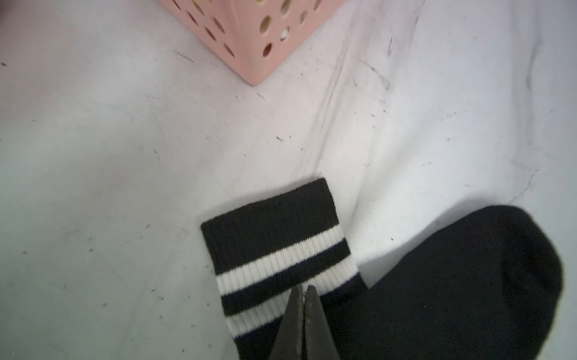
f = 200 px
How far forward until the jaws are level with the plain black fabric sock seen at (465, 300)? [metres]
0.007

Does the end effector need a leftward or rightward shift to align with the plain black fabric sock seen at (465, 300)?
right

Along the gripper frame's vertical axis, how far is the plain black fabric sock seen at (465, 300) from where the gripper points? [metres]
down by 0.015

